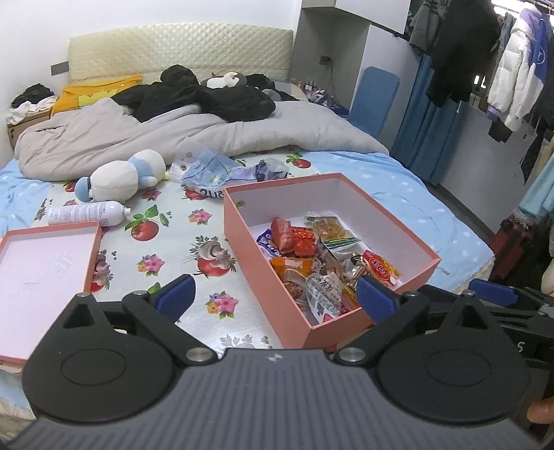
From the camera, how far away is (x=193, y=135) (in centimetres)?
80.3

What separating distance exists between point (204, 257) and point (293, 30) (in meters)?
2.143

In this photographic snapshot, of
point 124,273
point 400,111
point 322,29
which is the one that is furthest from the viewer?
point 400,111

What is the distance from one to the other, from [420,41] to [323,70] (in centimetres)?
107.6

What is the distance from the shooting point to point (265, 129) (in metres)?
0.915

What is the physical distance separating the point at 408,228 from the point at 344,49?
2045 mm

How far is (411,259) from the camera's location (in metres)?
0.484

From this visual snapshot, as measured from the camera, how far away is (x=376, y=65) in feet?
5.892

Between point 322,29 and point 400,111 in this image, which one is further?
point 400,111

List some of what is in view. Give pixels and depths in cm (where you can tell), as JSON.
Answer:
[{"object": "plush toy", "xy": [121, 177], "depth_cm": 54.2}, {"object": "grey duvet", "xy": [173, 138], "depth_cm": 75.5}, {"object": "pink cardboard box", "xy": [242, 222], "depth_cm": 44.3}, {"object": "box lid", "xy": [42, 263]}, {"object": "crumpled plastic bag", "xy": [222, 170]}, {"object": "white bottle", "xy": [87, 213], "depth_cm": 48.7}]

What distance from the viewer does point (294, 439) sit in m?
0.035

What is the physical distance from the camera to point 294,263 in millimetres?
488

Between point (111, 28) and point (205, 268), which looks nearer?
point (205, 268)

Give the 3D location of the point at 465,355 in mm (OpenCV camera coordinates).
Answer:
(51, 37, 49)

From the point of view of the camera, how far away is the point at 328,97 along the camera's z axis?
2069mm

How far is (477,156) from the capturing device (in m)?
1.794

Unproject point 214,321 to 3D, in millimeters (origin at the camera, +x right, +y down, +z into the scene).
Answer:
(-105, 175, 406)

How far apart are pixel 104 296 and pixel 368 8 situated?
7.379 ft
